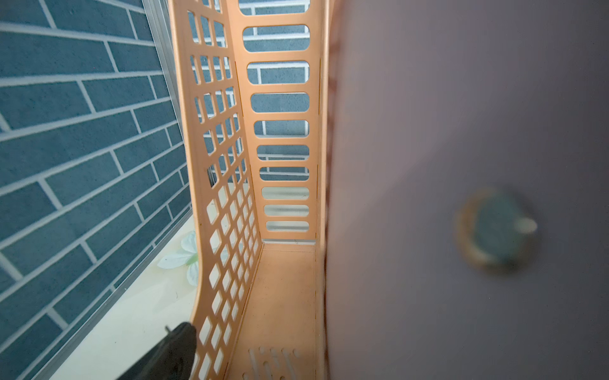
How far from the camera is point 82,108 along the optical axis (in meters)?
0.27

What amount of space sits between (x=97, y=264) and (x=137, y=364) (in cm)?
32.5

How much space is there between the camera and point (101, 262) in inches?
11.88

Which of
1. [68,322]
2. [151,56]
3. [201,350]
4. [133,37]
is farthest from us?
[151,56]

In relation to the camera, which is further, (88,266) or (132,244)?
(132,244)

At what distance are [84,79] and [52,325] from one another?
0.28 meters

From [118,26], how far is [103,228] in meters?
0.28

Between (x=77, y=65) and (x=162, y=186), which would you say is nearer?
(x=77, y=65)

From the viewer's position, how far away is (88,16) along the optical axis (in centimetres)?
27.7

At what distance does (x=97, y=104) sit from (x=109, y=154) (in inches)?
2.51

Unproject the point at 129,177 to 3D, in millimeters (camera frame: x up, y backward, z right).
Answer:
(33, -342, -272)

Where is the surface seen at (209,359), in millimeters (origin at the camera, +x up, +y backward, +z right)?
(-97, -137, -58)

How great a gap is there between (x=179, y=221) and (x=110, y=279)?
148mm

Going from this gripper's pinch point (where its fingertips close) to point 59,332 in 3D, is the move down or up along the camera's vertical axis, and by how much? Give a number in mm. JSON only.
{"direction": "down", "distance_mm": 99}

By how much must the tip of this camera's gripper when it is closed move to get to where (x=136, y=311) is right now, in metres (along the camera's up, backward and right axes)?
(-0.069, -0.146, -0.185)

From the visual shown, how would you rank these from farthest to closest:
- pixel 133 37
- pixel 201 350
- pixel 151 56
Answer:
pixel 151 56 → pixel 133 37 → pixel 201 350

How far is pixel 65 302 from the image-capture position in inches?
10.27

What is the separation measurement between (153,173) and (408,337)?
0.45m

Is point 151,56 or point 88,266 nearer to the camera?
point 88,266

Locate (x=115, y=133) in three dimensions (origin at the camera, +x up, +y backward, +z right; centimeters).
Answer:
(9.2, -31.6, -27.3)

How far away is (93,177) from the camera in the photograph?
28.6 cm

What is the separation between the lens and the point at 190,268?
28.8cm

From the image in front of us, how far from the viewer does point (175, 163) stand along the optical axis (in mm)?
447

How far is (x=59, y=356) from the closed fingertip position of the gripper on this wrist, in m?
0.33

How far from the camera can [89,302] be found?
289 mm

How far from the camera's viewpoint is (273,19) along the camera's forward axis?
0.17 m
